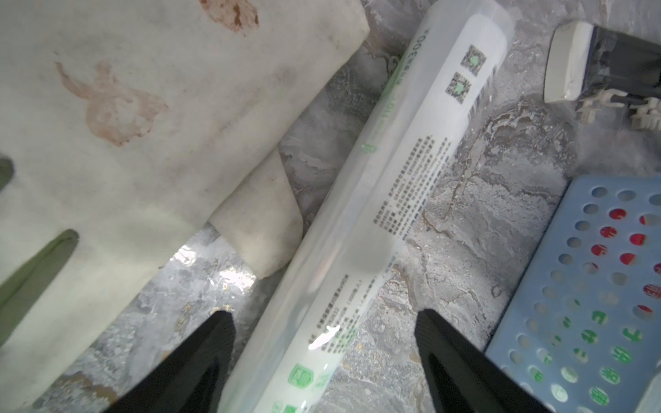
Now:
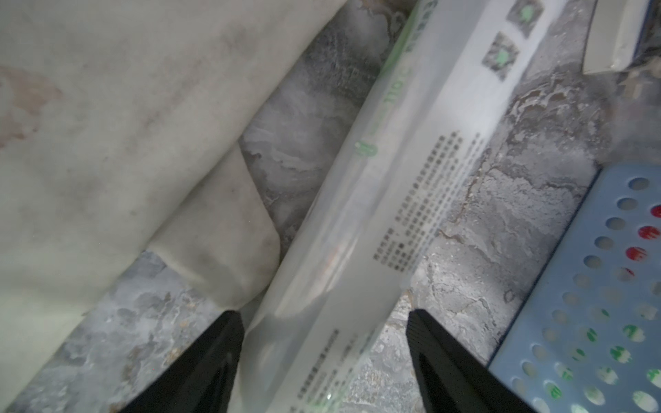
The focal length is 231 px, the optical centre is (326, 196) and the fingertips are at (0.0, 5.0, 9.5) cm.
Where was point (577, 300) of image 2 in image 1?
[554, 293]
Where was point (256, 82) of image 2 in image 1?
[294, 103]
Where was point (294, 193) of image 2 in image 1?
[314, 187]
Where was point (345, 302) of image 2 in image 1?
[354, 255]
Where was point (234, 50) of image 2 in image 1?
[282, 82]
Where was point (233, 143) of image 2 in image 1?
[276, 145]
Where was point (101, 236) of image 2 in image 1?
[183, 207]
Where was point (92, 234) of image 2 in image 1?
[178, 204]
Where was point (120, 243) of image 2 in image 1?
[195, 211]
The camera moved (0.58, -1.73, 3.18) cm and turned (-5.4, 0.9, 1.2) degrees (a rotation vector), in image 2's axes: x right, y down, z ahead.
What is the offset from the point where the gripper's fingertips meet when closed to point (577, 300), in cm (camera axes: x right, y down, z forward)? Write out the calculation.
Same point in image 1: (554, 293)
Lens distortion: small
With the camera's turn undone = (554, 293) rotated by (5.4, -0.9, -1.2) degrees = (541, 263)
Disparity in y = 263 − 300 = -37 px
Pixels from centre = 263 − 196 = 67 px
Depth = (focal length × move down − pixels from centre × move ahead) ÷ disparity = (231 × (-1.73) − 67 × 3.18) ÷ (-37) = (-399.63 − 213.06) ÷ (-37) = -612.69 ÷ (-37) = 16.6 cm
Right of the camera ≈ 18.1 cm
Down from the camera ≈ 7.1 cm
Offset = (right, down, depth) − fingertips = (18.1, 7.1, 16.6) − (0.0, 5.0, 9.5) = (18.1, 2.1, 7.1) cm
Would the fingertips close on that exact spot? no
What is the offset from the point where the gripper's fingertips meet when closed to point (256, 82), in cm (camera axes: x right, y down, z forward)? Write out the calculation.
Same point in image 1: (294, 103)
Lens distortion: small
With the camera's turn undone = (294, 103) rotated by (5.4, -0.9, -1.2) degrees = (287, 77)
Disparity in x = 287 − 256 = 31 px
Pixels from centre = 287 − 326 = -39 px
Depth = (focal length × move right − pixels from centre × move ahead) ÷ disparity = (231 × 0.58 − (-39) × 3.18) ÷ 31 = (133.98 − (-124.02)) ÷ 31 = 258 ÷ 31 = 8.3 cm
Right of the camera ≈ -2.5 cm
Down from the camera ≈ -3.8 cm
Offset = (right, down, depth) − fingertips = (-2.5, -3.8, 8.3) − (0.0, 5.0, 9.5) = (-2.5, -8.8, -1.2) cm
Would the fingertips close on that exact spot? no
